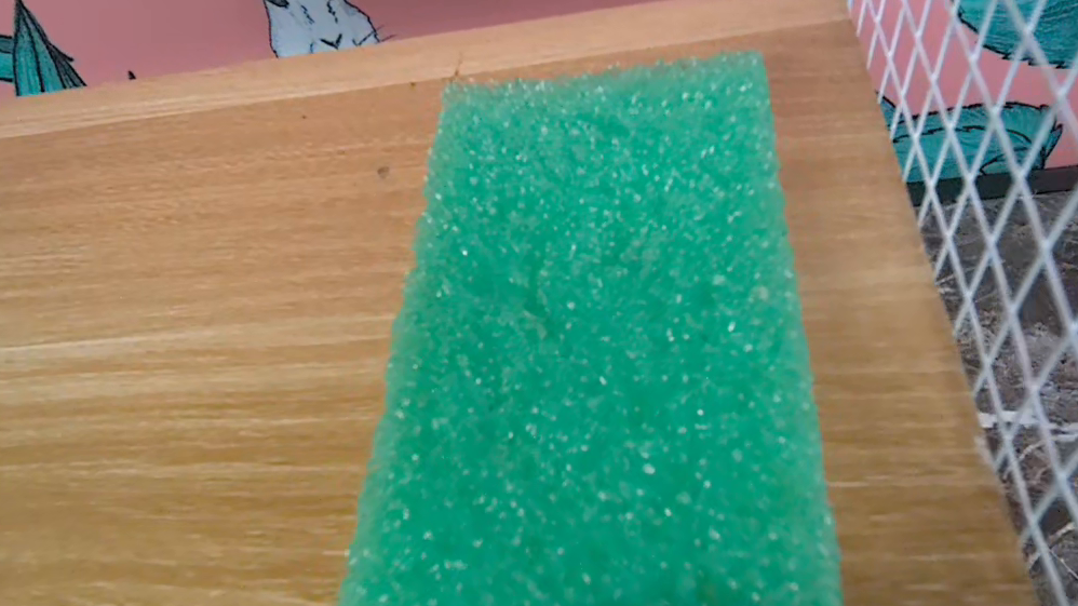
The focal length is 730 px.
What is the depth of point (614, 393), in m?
0.110
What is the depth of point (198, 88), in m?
0.214
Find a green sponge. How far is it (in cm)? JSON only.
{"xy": [593, 547], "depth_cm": 9.9}
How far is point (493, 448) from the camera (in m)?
0.109
